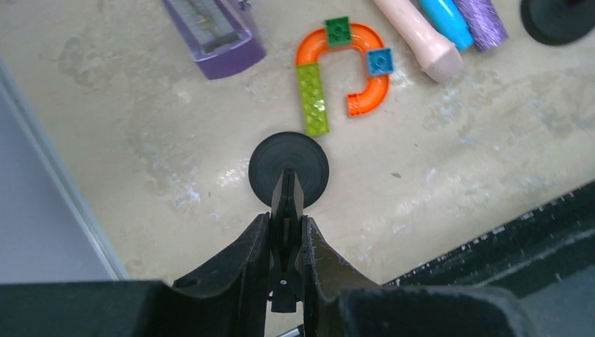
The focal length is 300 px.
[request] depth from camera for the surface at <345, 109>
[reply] ~0.436 m
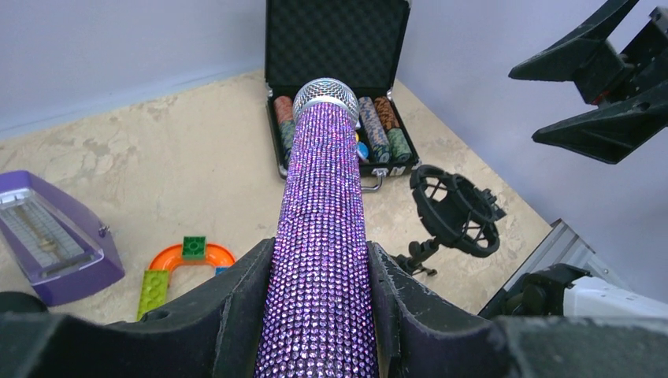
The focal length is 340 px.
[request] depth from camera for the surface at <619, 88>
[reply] ~0.331 m
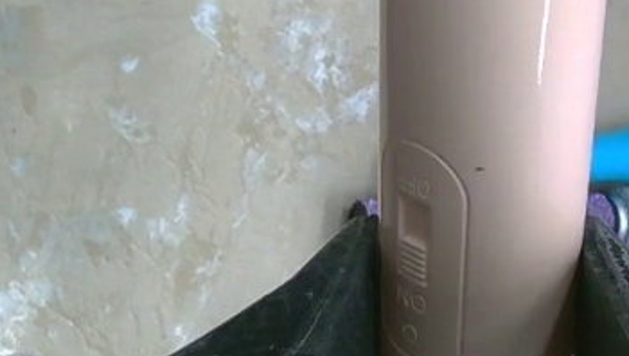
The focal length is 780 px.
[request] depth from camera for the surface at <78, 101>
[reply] ~0.415 m
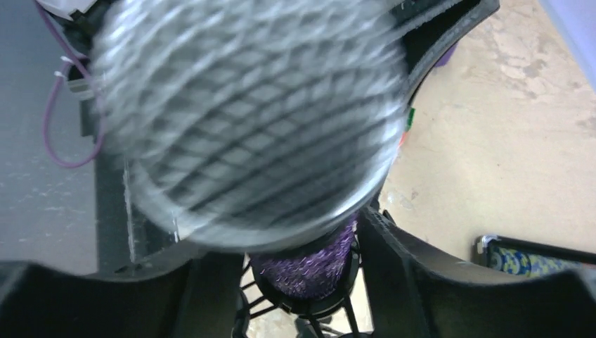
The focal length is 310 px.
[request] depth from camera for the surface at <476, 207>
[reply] ~0.446 m
